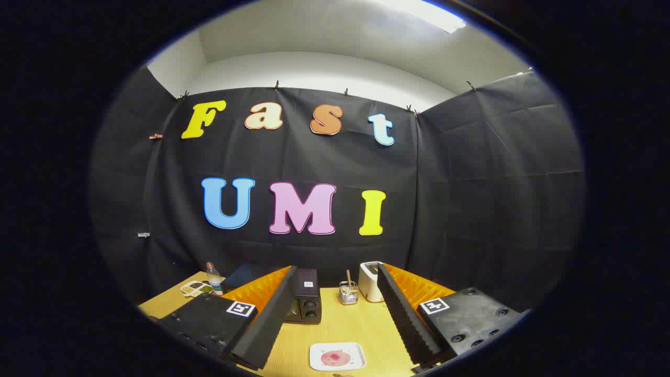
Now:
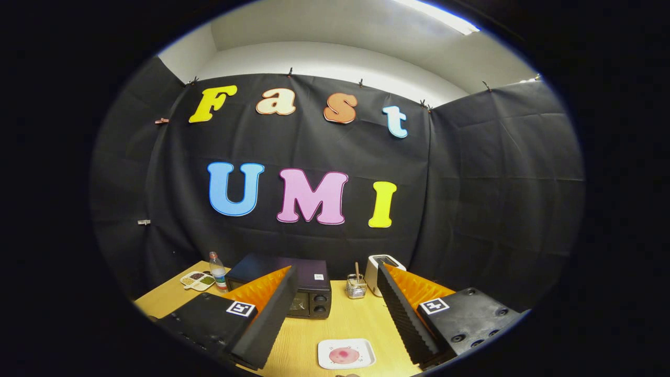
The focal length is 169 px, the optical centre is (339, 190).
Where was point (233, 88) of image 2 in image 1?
[222, 103]
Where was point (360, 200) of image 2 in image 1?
[350, 209]
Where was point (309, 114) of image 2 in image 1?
[296, 127]
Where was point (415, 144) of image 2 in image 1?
[403, 151]
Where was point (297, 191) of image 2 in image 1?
[287, 204]
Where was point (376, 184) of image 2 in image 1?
[364, 193]
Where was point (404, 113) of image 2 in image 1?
[390, 120]
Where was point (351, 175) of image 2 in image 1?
[339, 185]
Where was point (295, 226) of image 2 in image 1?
[287, 237]
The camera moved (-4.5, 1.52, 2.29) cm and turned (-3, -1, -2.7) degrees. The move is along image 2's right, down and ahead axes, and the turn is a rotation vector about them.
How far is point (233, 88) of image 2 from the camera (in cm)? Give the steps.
Same point in image 1: (222, 103)
Lens distortion: too large to triangulate
Depth: about 69.2 cm
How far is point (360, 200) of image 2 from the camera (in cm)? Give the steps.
Same point in image 1: (350, 209)
Lens distortion: small
Without the rotation = (350, 209) rotated by (3, 1, 2.7) degrees = (352, 201)
Parallax in x = 352 - 360 = -8 px, too small to triangulate
Depth: about 88.9 cm
